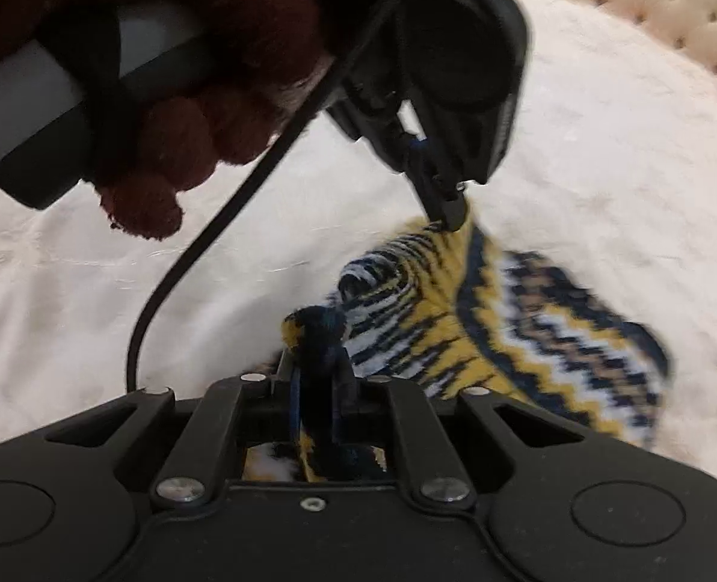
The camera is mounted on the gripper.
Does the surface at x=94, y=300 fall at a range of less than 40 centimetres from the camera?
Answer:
yep
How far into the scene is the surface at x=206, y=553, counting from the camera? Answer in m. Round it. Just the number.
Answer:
0.05
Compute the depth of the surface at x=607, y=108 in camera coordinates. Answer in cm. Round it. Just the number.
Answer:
62
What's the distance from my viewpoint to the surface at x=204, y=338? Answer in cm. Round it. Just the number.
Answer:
26
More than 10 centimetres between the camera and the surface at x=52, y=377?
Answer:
yep
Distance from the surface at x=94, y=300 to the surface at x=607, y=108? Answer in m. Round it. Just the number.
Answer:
0.76
